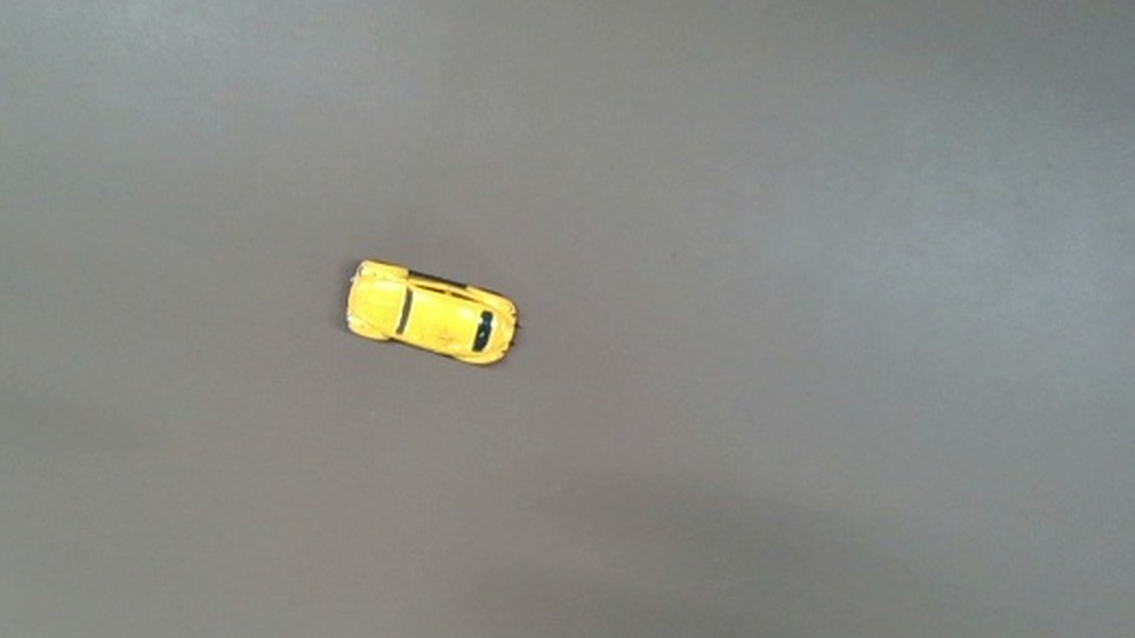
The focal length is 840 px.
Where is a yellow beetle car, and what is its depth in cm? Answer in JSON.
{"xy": [431, 312], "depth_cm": 51.1}
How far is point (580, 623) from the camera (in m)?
0.589
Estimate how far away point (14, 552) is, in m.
0.590
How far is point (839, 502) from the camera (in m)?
0.563
